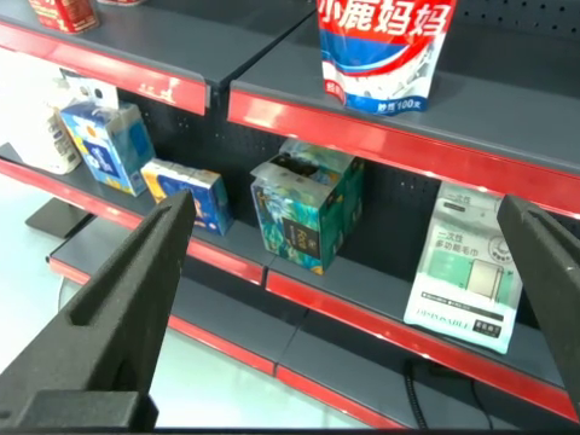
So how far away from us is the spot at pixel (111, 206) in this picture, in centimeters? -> Approximately 88.6 cm.
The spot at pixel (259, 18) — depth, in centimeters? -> Approximately 60.2 cm.
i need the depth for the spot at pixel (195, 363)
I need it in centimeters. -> Approximately 116.1 cm.
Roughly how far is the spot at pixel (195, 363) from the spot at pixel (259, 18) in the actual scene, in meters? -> Approximately 0.936 m.
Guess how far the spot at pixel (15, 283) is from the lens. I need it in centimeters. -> Approximately 139.9 cm.
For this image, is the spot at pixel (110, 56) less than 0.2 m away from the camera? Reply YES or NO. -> NO.
